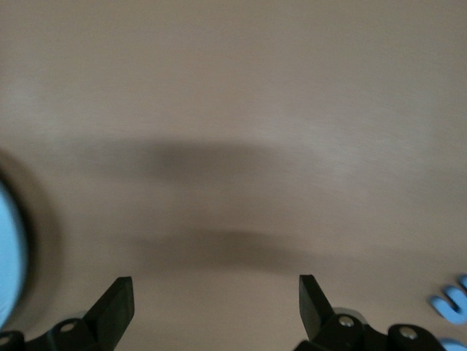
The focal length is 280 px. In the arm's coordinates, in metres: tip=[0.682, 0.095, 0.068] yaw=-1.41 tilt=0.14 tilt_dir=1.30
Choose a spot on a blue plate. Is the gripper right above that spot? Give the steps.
Blue plate: at (13, 244)
Spot straight below the gripper: (232, 243)
Error right in the image ≈ -0.195 m
Error up in the image ≈ -0.003 m
Image right, in the arm's axes = (cos(yaw), sin(yaw)) = (cos(-1.41), sin(-1.41)) = (0.160, -0.987)
Image up, in the arm's axes = (-sin(yaw), cos(yaw)) = (0.987, 0.160)
Move = error right × image right + error up × image up = -0.195 × (0.160, -0.987) + (-0.003) × (0.987, 0.160) = (-0.034, 0.192) m
Target = tip + move = (0.682, 0.095) + (-0.034, 0.192) = (0.648, 0.287) m
Distance to move = √((-0.034)² + 0.192²) = 0.195 m
Lined up (within 0.02 m)? 0.195 ≥ 0.02, so no
